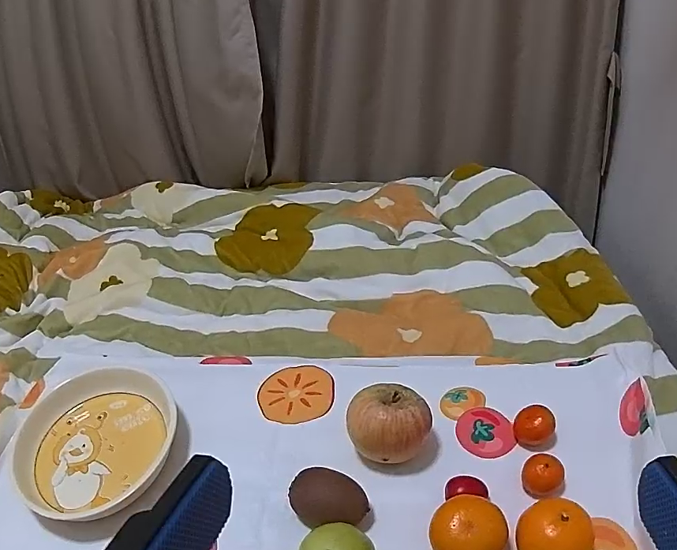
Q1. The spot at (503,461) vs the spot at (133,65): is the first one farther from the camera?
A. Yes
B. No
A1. B.

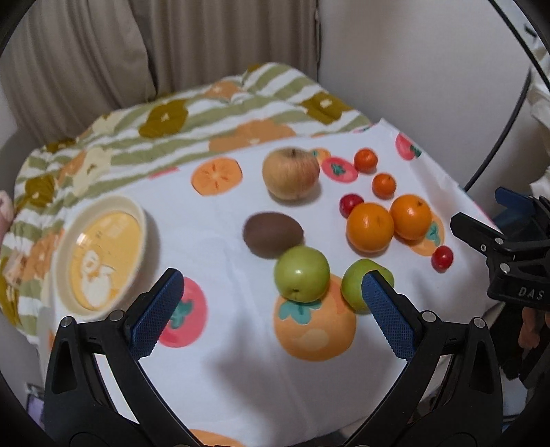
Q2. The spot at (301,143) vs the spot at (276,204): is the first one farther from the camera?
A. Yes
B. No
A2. A.

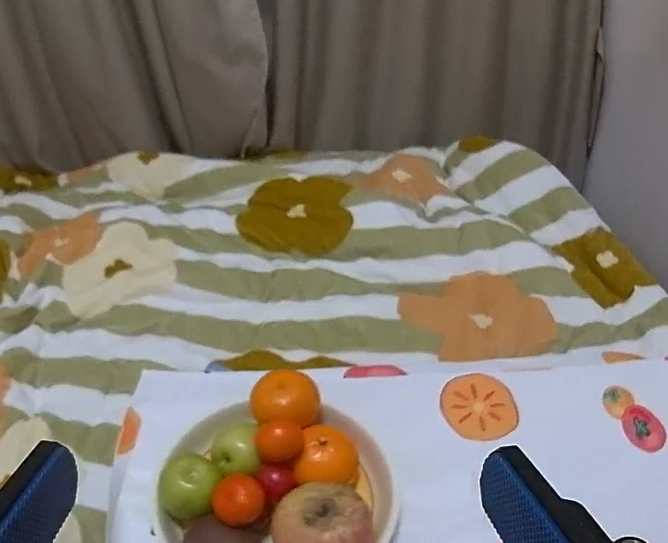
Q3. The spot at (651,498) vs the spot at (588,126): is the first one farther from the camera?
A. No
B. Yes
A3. A.

